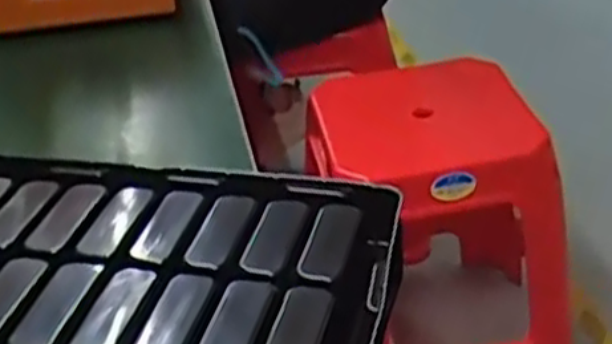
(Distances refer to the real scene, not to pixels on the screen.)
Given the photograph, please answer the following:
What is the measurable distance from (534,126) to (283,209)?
79.1 centimetres

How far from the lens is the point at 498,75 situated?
49.53 inches

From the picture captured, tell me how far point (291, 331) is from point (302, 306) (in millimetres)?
22

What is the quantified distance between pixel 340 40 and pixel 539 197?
0.507 m

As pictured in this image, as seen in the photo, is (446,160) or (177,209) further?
(446,160)

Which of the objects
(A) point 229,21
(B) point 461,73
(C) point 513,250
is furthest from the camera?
(C) point 513,250

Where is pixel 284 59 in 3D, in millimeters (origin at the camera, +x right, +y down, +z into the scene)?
(-37, -200, 1587)

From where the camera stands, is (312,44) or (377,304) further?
(312,44)

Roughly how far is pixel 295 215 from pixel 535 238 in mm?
819

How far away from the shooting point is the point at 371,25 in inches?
60.11

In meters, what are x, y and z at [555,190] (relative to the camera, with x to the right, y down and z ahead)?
(0.343, 0.025, 1.209)

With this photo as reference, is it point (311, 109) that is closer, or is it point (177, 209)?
point (177, 209)

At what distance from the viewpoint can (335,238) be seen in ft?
1.564

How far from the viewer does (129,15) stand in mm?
903

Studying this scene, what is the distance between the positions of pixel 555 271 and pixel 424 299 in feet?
1.184

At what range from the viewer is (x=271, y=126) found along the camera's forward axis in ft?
5.677

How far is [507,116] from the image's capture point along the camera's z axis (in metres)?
1.252

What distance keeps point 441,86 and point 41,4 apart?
24.41 inches

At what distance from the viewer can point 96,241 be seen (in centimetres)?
49.1

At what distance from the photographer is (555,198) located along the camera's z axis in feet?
3.992

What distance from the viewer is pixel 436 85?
4.307ft

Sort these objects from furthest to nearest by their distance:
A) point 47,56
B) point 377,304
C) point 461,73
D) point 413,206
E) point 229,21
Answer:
point 229,21 → point 461,73 → point 413,206 → point 47,56 → point 377,304

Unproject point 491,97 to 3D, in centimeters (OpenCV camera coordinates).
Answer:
(26.1, -10.4, 123.9)
